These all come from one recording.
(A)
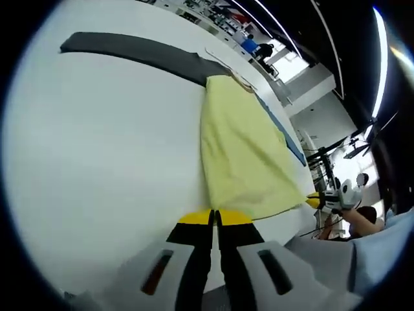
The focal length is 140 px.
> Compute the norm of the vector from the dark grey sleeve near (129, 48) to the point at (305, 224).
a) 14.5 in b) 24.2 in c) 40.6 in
b)
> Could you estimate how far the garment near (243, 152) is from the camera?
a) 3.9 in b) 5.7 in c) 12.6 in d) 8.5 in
d)
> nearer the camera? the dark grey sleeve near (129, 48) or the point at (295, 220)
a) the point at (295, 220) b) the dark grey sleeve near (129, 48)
b)
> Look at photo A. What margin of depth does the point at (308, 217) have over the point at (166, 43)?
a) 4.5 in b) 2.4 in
a)
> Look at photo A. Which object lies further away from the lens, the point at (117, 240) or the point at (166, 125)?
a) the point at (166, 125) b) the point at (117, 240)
a)
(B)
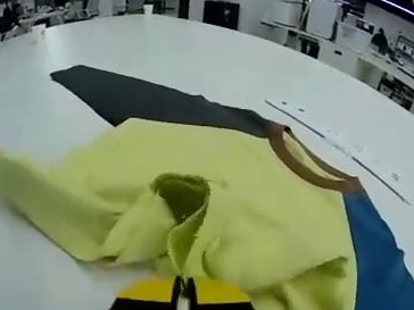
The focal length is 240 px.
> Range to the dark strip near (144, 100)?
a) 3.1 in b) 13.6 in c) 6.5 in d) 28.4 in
b)
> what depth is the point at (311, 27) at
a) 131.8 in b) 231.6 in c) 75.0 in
c)
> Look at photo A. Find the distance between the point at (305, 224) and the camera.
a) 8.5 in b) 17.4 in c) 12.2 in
c)
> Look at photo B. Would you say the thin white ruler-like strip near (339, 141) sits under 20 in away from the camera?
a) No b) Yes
b)
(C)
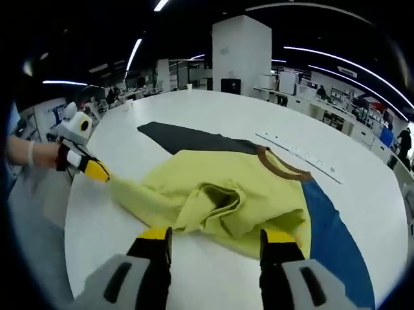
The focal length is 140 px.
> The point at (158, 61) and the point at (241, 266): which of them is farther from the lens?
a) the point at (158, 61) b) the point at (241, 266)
a)
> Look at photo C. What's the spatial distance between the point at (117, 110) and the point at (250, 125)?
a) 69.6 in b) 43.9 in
b)
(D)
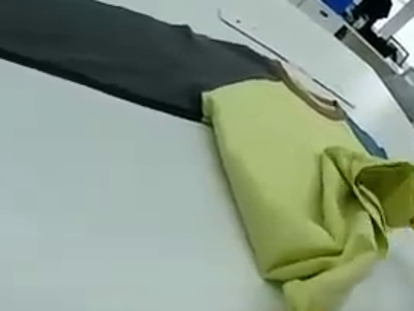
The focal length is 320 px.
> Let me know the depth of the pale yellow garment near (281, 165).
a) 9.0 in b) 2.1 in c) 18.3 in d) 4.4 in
a)
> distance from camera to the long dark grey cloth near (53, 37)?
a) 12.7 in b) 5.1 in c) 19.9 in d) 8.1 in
d)
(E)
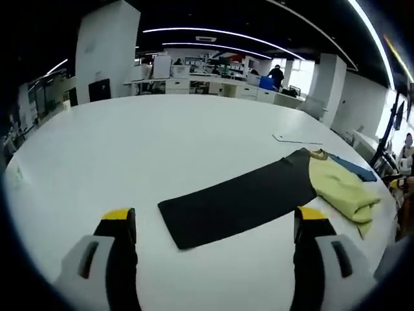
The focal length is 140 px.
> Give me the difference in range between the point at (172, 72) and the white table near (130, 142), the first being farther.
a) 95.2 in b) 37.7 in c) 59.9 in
c)
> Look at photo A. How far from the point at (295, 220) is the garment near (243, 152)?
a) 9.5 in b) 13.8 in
a)
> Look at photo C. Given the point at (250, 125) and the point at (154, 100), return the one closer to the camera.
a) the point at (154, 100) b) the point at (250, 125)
b)
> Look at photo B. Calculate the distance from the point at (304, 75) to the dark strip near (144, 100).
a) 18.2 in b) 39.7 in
a)
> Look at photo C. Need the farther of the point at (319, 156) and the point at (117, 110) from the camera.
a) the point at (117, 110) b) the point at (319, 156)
a)
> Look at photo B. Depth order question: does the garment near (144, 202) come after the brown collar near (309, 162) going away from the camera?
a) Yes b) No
b)
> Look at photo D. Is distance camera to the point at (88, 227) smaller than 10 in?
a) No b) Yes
b)
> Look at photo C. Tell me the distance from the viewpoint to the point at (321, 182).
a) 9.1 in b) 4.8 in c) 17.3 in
a)
